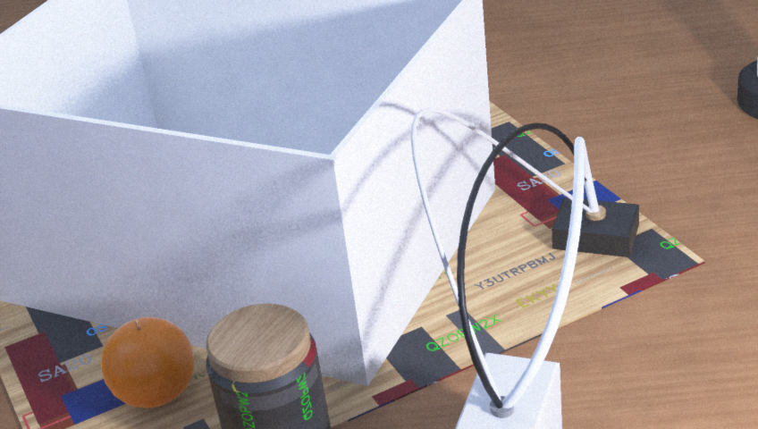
does the spot at pixel (533, 280) sit further than 200 cm away from the lens
1. Yes
2. No
2. No
Estimate depth: the spot at pixel (346, 152).
1. 93 cm
2. 50 cm
1. 93 cm
Give the 3D distance separating the spot at pixel (281, 296) and the jar seen at (265, 370).
1. 13 cm
2. 26 cm
1. 13 cm
Tell me: the spot at pixel (368, 223) or the spot at pixel (191, 94), which is nearer the camera?
1. the spot at pixel (191, 94)
2. the spot at pixel (368, 223)
2. the spot at pixel (368, 223)
Is the jar seen at (265, 370) nearer to the point the photo was taken from than the spot at pixel (484, 183)?
1. Yes
2. No
1. Yes
What's the z-distance of the spot at pixel (447, 78) from the camera?
1. 109 cm
2. 61 cm
3. 194 cm
1. 109 cm
